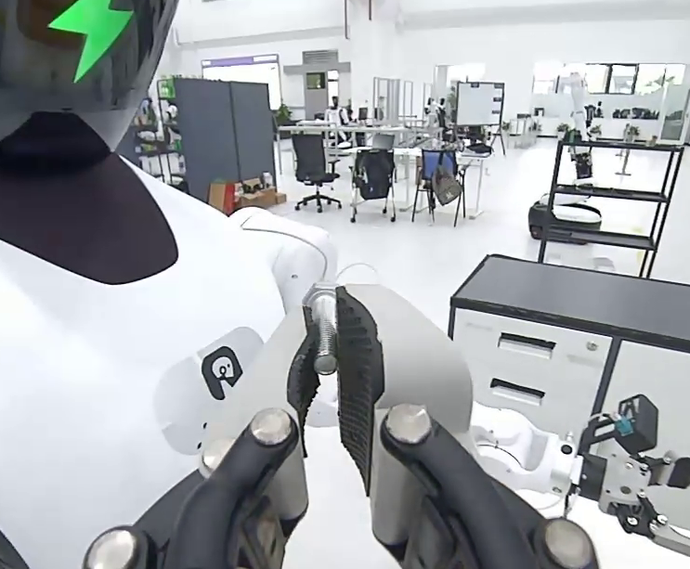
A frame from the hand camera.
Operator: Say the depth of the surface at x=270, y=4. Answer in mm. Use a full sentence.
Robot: The camera sees the surface at x=270, y=4 at a depth of 6632mm.
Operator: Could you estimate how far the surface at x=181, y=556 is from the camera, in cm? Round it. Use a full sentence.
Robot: The estimated depth of the surface at x=181, y=556 from the camera is 6cm.
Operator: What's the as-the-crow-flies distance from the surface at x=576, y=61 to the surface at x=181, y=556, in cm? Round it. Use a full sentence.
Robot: A straight line from the surface at x=576, y=61 to the surface at x=181, y=556 would be 773cm long.
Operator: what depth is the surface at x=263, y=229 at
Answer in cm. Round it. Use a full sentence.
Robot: Seen from the camera, the surface at x=263, y=229 lies at a depth of 48cm.
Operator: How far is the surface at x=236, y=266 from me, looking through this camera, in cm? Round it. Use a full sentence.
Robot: Measured from the camera, the surface at x=236, y=266 is 35cm away.
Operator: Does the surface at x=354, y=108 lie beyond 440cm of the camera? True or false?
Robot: true
